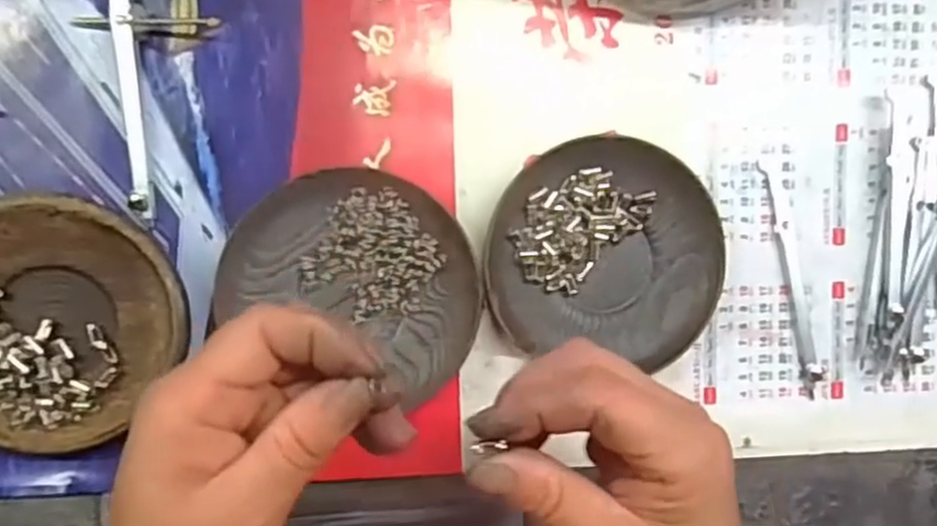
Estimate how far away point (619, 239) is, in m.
0.359
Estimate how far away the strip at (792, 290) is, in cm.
38.8
